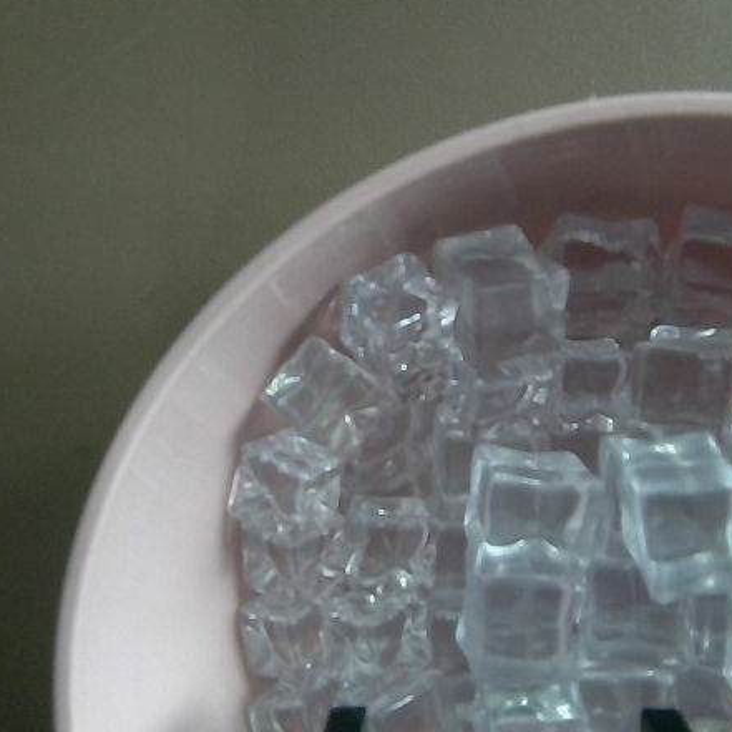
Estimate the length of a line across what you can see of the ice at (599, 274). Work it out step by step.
Actual size ≈ 2.5 cm
Edge pixels: (595, 337), (603, 221)
Size in pixels = √((603 − 595)² + (337 − 221)²) = 116 px
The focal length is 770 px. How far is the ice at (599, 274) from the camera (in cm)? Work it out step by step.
Distance from the camera = focal length × actual size ÷ size in pixels = 770 × 2.5 ÷ 116 = 16.6 cm
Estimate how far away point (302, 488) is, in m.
0.17
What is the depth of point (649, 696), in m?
0.17
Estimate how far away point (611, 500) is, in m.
0.16
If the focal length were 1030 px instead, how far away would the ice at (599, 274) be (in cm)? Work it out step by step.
Distance from the camera = focal length × actual size ÷ size in pixels = 1030 × 2.5 ÷ 116 = 22.2 cm
